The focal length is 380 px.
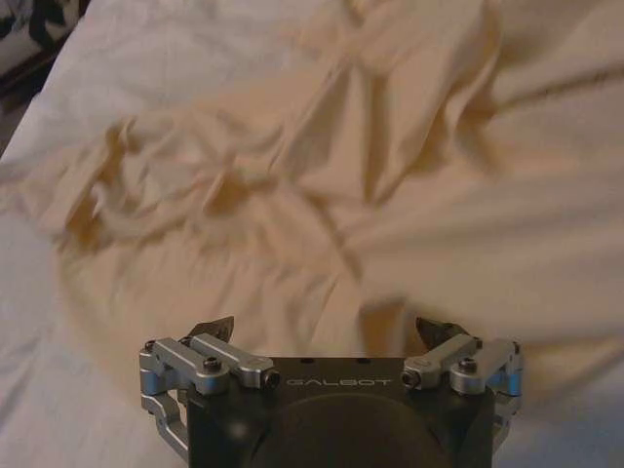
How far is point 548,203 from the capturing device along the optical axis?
20.3 cm

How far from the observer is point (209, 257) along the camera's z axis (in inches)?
12.89

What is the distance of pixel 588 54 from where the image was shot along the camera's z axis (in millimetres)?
224

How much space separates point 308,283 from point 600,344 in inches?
6.47

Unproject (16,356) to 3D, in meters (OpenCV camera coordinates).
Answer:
(-0.287, 0.118, 0.373)

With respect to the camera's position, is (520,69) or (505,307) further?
(520,69)

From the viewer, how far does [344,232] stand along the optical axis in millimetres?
266

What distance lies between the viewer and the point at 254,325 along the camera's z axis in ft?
0.894

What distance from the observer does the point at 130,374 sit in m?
0.295

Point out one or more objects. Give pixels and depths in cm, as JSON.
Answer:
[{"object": "creased cream fabric", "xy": [321, 185], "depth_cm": 29.1}]

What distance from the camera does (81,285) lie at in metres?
0.366

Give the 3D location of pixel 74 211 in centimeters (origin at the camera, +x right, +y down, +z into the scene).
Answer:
(-25.2, -2.8, 41.0)

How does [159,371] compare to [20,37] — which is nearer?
[159,371]

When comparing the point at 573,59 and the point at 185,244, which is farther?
the point at 185,244

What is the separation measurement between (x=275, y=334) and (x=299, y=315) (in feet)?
0.071

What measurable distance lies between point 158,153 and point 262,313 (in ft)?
0.824

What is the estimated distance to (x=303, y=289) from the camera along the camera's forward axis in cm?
26.6

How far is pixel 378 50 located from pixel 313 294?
251 mm
